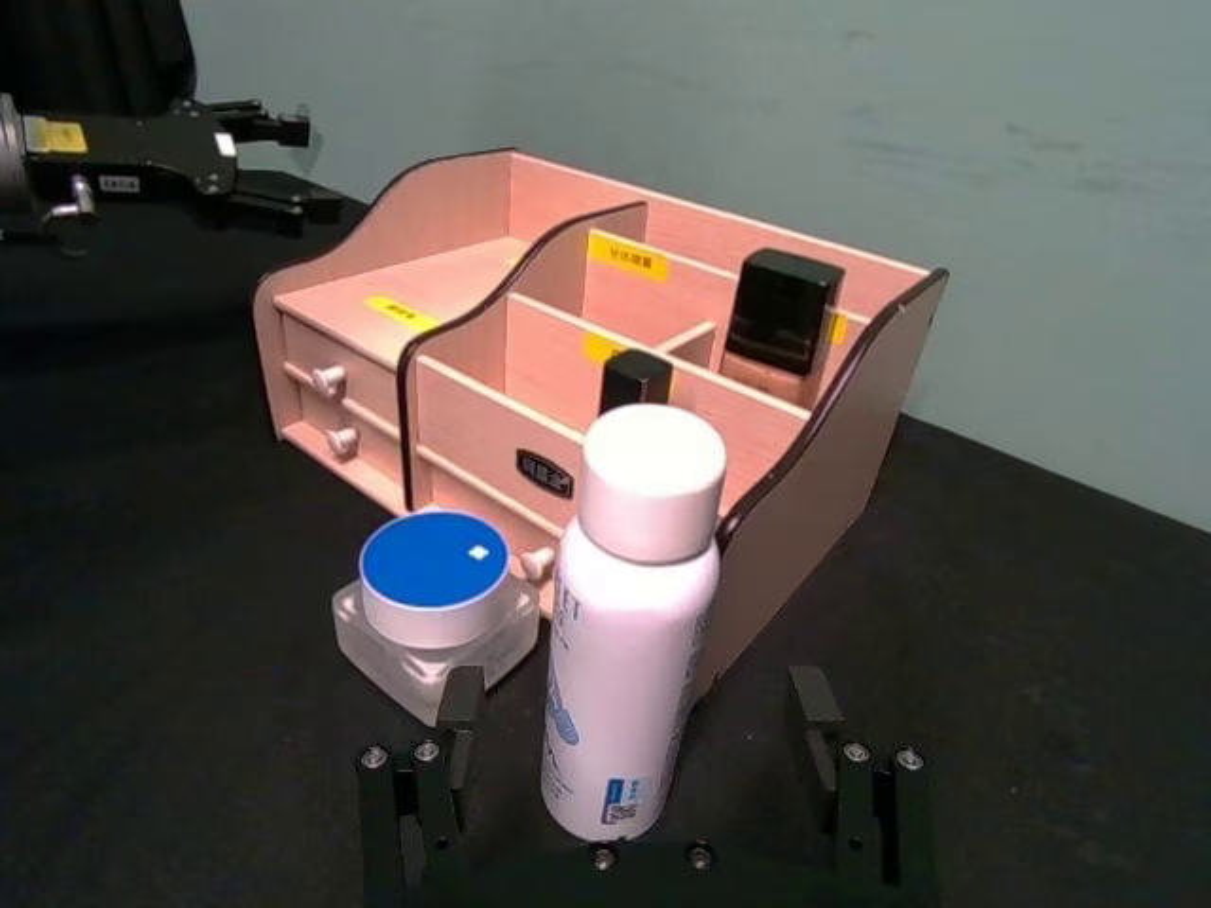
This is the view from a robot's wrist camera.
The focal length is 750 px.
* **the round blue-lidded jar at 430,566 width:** 4.9 cm
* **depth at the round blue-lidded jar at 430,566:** 26.8 cm
